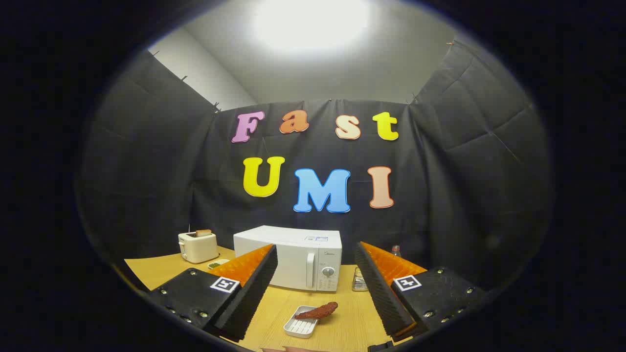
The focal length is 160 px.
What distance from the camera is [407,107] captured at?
3.446 ft

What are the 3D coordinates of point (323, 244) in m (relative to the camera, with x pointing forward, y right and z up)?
(0.508, 0.018, -0.243)

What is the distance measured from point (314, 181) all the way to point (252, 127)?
71.7 centimetres

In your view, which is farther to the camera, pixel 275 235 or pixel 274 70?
pixel 274 70

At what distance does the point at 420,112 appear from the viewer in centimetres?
88.9

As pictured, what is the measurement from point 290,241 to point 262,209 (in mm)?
516

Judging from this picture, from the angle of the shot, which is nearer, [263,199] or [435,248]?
[435,248]

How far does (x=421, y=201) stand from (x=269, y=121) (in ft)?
4.184

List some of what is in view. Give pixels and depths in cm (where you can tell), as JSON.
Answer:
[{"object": "microwave", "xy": [288, 257], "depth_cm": 48.3}, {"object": "food", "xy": [318, 310]}]

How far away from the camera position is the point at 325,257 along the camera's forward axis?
0.467 m

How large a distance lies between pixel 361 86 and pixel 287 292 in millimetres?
2800

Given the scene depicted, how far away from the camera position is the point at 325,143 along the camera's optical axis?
1.058 m

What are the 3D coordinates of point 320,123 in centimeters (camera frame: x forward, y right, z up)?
(110.3, 1.4, 48.8)

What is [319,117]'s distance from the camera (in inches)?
44.16

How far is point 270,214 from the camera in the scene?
95.8 centimetres

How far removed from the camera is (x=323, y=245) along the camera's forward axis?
0.491 meters

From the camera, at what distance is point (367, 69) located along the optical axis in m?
1.637
